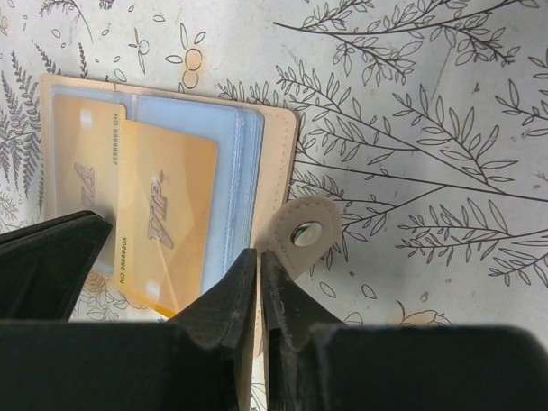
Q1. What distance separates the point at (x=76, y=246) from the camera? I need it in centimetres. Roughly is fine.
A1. About 19 cm

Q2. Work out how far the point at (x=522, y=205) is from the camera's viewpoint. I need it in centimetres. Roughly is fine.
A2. About 11 cm

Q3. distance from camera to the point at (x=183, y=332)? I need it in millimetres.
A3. About 34 mm

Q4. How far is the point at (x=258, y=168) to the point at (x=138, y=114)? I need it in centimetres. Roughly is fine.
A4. About 7 cm

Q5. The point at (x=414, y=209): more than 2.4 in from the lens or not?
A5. Yep

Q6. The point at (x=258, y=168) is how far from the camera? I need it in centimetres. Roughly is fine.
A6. About 15 cm

